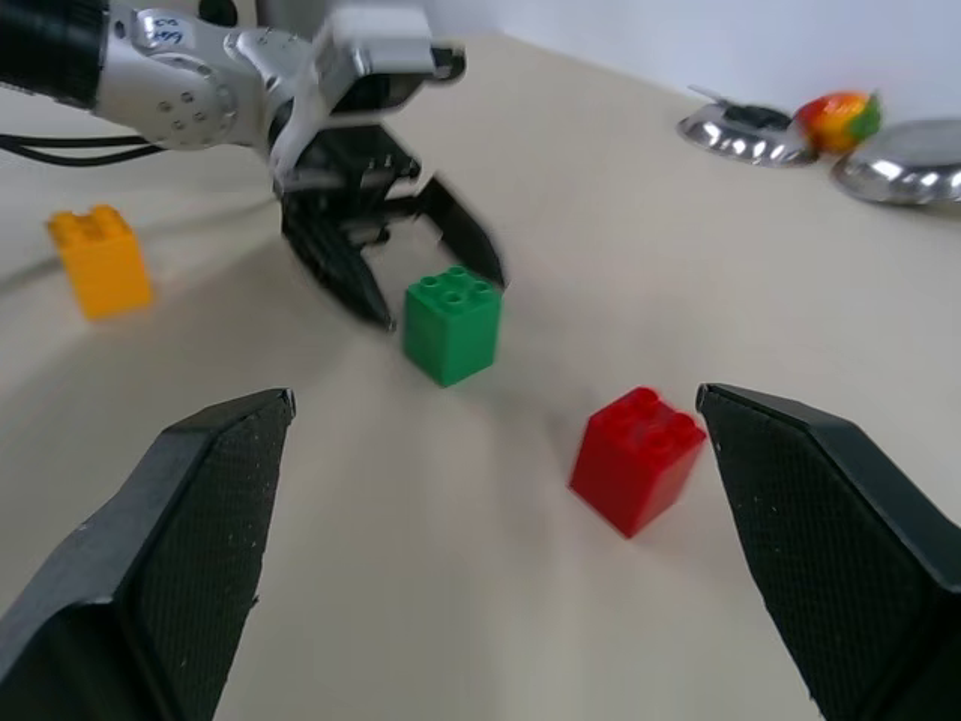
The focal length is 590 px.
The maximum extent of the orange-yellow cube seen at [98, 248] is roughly 4.5 centimeters.
